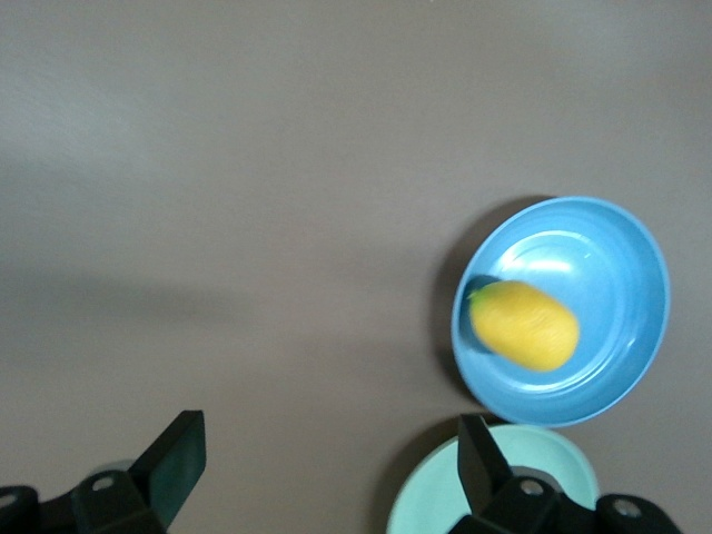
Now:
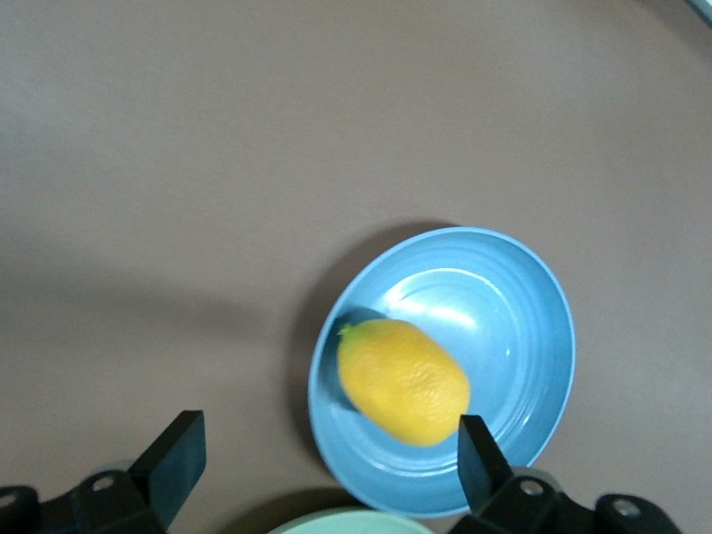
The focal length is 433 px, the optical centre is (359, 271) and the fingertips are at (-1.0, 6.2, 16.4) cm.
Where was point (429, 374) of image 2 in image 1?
[544, 317]
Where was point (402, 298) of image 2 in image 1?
[512, 261]
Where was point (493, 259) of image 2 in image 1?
[584, 218]
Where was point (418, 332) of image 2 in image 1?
[530, 287]
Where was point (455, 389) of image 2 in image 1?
[566, 326]
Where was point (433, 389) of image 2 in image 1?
[549, 328]
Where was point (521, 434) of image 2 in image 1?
[627, 355]
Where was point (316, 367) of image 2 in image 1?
[456, 325]
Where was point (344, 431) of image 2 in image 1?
[484, 368]
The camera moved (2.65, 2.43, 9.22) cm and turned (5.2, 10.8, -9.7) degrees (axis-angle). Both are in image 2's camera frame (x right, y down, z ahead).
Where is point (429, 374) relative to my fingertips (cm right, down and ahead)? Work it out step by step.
Match in image 1: (544, 317)
Lens distortion: small, but the point shifts too little to triangulate reliably
Depth by eye ≈ 23.3 cm
Right of the camera = (x − centre x) × depth / focal length = (429 − 359) × 23.3 / 433 = 3.8 cm
Down from the camera = (y − centre y) × depth / focal length = (374 − 271) × 23.3 / 433 = 5.5 cm
Offset = (right, down, depth) − fingertips = (3.8, 5.5, 23.3) − (-1.0, 6.2, 16.4) = (4.8, -0.7, 6.9) cm
Would the fingertips close on that exact spot? no
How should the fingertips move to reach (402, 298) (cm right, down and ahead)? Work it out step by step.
Match in image 1: (512, 261)
Lens distortion: small
Without the rotation = (512, 261) rotated by (-5.2, -10.8, 9.7) degrees = (422, 318)
Disparity in x = 422 − 402 = 20 px
Pixels from centre = 422 − 359 = 63 px
Depth = (focal length × move right − pixels from centre × move ahead) / disparity = (433 × 2.65 − 63 × 9.22) / 20 = (1147.45 − 580.86) / 20 = 566.59 / 20 = 28.3 cm
Right of the camera = (x − centre x) × depth / focal length = (402 − 359) × 28.3 / 433 = 2.8 cm
Down from the camera = (y − centre y) × depth / focal length = (298 − 271) × 28.3 / 433 = 1.8 cm
Offset = (right, down, depth) − fingertips = (2.8, 1.8, 28.3) − (-1.0, 6.2, 16.4) = (3.8, -4.4, 11.9) cm
Would the fingertips close on that exact spot? no
